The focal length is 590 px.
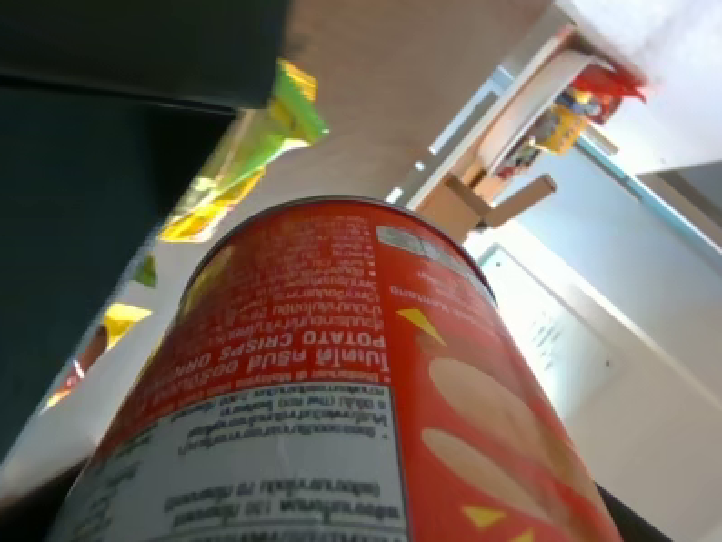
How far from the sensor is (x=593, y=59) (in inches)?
42.93

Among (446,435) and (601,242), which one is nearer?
(446,435)

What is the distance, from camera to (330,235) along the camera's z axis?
0.095m

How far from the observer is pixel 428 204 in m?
1.227

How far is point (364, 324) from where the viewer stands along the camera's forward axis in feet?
0.246

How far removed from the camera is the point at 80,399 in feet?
1.413

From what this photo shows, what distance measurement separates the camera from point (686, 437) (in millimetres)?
3145

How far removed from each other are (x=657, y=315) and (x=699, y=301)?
19.8 cm

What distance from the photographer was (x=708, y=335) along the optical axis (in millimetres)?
2981

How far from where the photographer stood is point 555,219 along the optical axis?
3.179 m

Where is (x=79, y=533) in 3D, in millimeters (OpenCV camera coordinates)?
(-29, 27, 58)

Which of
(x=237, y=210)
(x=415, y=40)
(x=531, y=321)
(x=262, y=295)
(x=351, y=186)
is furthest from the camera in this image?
(x=531, y=321)

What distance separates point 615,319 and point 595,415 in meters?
0.581

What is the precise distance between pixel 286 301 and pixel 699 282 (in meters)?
3.299

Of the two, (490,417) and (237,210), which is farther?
(237,210)

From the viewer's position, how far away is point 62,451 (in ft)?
1.591

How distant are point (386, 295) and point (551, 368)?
11.811 feet

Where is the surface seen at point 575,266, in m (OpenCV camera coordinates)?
(1.124, -0.023, 3.190)

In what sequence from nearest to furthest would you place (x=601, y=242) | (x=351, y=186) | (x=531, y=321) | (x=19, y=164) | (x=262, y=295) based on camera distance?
(x=262, y=295)
(x=19, y=164)
(x=351, y=186)
(x=601, y=242)
(x=531, y=321)

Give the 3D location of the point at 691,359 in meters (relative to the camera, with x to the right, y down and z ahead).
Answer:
(1.647, 0.442, 3.043)

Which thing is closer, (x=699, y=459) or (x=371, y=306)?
(x=371, y=306)

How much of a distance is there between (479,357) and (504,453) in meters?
0.016

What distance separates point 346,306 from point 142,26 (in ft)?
0.168
